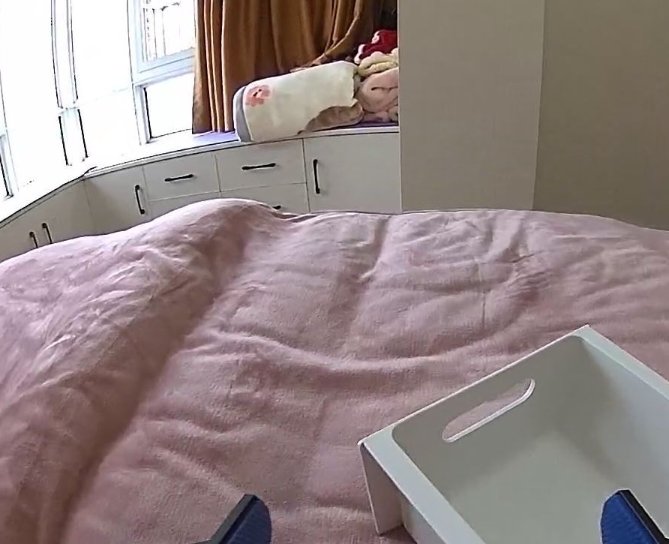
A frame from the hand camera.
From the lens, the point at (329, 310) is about 52.9 centimeters away.
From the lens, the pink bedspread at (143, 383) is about 43.1 centimeters away.
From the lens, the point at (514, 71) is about 108.7 centimeters away.
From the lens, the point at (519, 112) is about 113.2 centimeters away.
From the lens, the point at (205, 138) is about 193.8 centimeters away.
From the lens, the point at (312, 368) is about 42.3 centimeters away.
